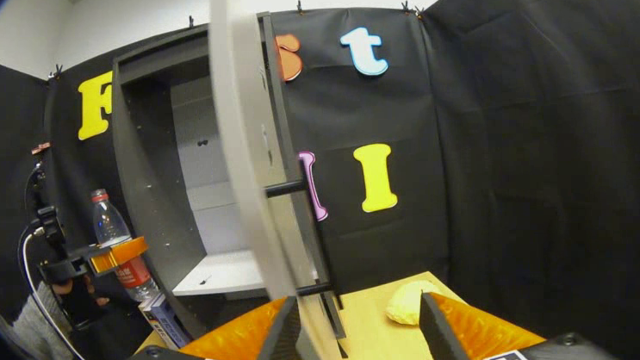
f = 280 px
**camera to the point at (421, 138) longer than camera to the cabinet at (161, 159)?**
yes

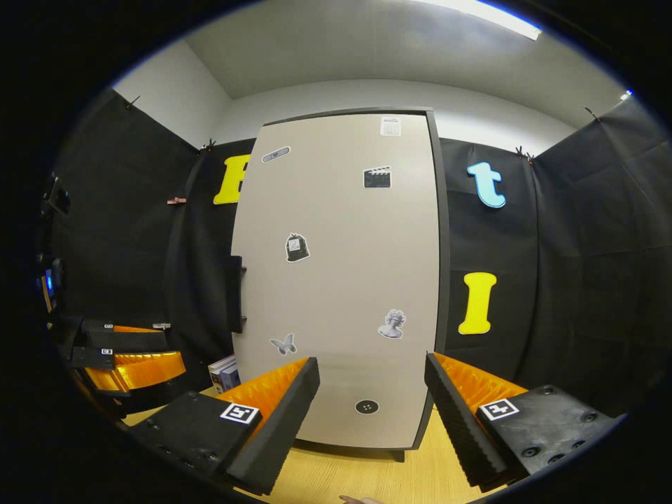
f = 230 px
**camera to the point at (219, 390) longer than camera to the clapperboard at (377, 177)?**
yes

